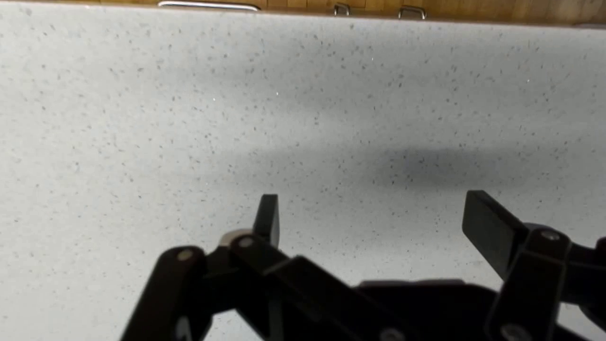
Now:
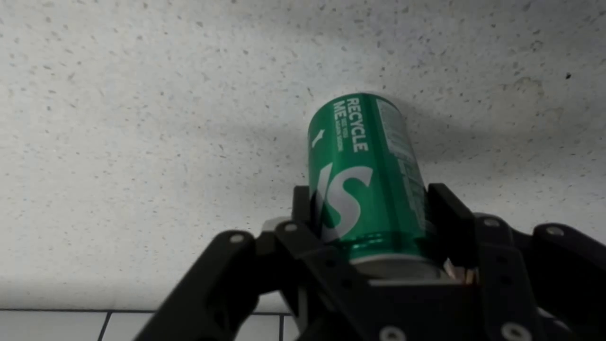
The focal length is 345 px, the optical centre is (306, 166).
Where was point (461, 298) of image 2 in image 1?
on the gripper
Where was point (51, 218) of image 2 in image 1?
out of view
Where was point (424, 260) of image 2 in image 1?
out of view
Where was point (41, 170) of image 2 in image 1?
out of view
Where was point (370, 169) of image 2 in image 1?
out of view
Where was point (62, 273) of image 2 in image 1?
out of view
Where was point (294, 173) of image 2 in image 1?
out of view
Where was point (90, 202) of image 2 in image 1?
out of view
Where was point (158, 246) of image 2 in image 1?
out of view
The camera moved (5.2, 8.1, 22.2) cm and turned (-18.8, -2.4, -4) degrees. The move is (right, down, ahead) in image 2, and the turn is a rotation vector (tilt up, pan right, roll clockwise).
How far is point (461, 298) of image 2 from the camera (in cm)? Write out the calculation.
Same point in image 1: it moves with the camera, so can't triangulate
Depth ≈ 8.9 cm
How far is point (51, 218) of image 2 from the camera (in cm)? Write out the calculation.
Same point in image 1: out of view, so can't triangulate
Depth ≈ 27.5 cm
